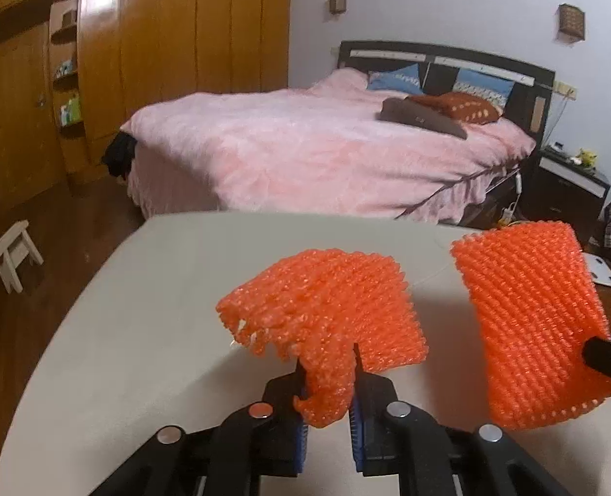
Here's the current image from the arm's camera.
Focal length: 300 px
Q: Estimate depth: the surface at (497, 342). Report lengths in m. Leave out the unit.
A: 0.141
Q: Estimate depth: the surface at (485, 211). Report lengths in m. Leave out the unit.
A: 1.096
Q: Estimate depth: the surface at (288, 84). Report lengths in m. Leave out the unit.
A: 3.166
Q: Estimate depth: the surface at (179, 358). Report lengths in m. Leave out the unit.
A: 0.205
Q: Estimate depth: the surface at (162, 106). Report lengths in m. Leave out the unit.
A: 1.276
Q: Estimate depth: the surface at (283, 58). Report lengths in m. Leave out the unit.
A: 2.947
